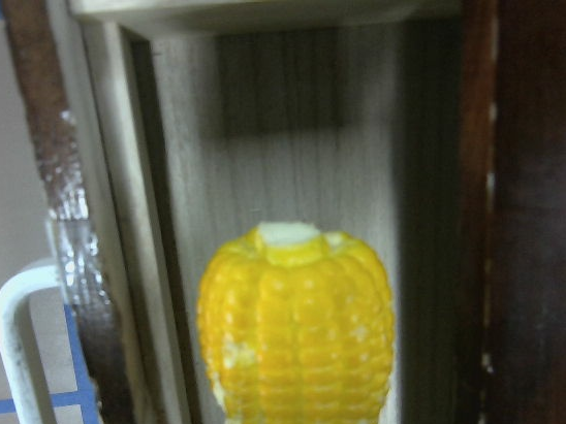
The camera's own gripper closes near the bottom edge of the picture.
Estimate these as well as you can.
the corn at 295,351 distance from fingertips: 6.8 cm.
